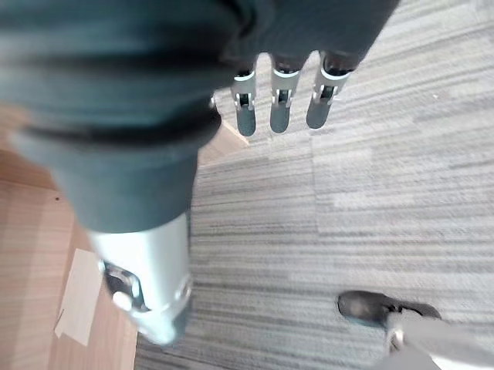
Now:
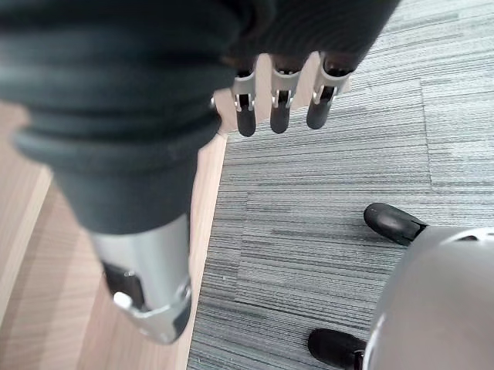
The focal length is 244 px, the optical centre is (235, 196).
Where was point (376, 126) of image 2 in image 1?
[276, 176]
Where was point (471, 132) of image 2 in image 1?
[350, 182]
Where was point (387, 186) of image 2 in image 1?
[284, 236]
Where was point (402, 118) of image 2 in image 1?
[296, 168]
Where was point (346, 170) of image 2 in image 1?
[252, 222]
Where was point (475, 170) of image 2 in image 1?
[353, 220]
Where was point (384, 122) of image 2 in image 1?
[281, 172]
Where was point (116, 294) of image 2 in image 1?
on the gripper
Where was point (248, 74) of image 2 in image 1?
on the gripper
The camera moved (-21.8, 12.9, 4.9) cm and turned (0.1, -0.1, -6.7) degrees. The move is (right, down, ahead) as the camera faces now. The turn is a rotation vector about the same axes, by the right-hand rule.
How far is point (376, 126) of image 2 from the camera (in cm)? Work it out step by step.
Match in image 1: (276, 176)
Lens distortion: small
Corrected for the turn = (276, 176) rotated by (-0.1, 0.1, 6.7) degrees = (278, 181)
Disparity in x = 278 − 376 = -98 px
Pixels from centre = 278 − 235 = 43 px
Depth = (focal length × move right − pixels from centre × move ahead) / disparity = (244 × (-21.8) − 43 × 4.9) / (-98) = (-5319.2 − 210.7) / (-98) = -5529.9 / (-98) = 56.4 cm
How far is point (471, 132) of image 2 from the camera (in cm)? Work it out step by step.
Match in image 1: (350, 182)
Lens distortion: small
Corrected for the turn = (350, 182) rotated by (-0.1, 0.1, 6.7) degrees = (351, 196)
Disparity in x = 351 − 471 = -120 px
Pixels from centre = 351 − 235 = 116 px
Depth = (focal length × move right − pixels from centre × move ahead) / disparity = (244 × (-21.8) − 116 × 4.9) / (-120) = (-5319.2 − 568.4) / (-120) = -5887.6 / (-120) = 49.1 cm
